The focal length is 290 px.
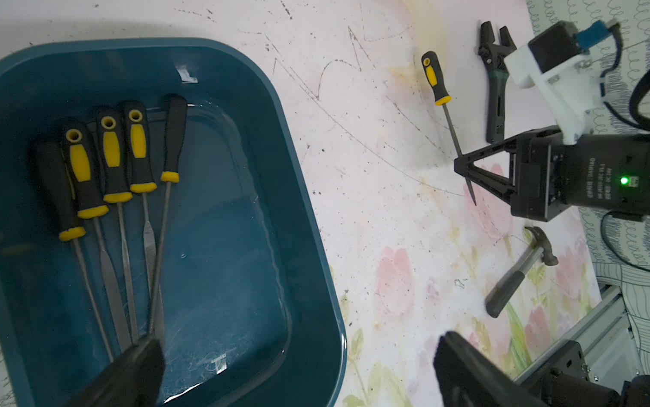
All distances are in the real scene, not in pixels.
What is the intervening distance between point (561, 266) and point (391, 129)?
38.5cm

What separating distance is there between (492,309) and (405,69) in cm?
30.5

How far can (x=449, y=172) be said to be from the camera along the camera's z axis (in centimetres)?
39.3

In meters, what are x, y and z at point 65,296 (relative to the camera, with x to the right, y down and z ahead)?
(-0.164, 0.055, 0.172)

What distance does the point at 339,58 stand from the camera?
1.040 ft

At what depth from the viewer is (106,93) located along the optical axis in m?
0.18

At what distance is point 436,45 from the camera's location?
0.41m

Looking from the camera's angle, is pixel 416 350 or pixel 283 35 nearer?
pixel 283 35

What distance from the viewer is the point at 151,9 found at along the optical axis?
219mm

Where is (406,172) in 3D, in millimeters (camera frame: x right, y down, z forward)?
(95, -35, 352)

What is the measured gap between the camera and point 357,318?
0.30 m

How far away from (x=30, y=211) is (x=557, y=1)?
2.823 feet

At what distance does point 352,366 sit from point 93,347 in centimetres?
21.3

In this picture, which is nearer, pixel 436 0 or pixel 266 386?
pixel 266 386

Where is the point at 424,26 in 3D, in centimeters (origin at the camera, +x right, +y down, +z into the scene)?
(13.6, -23.0, 40.1)

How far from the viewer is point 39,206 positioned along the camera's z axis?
167 mm

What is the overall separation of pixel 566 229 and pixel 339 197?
0.46 m

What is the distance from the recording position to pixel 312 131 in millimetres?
290

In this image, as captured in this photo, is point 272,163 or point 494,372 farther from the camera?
point 272,163

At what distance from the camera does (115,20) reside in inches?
8.07

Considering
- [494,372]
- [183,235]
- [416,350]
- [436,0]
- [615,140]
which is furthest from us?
[436,0]

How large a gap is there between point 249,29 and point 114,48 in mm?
145

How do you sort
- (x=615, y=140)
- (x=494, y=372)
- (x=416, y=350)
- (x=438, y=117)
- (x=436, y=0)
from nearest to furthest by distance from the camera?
(x=494, y=372), (x=615, y=140), (x=416, y=350), (x=438, y=117), (x=436, y=0)
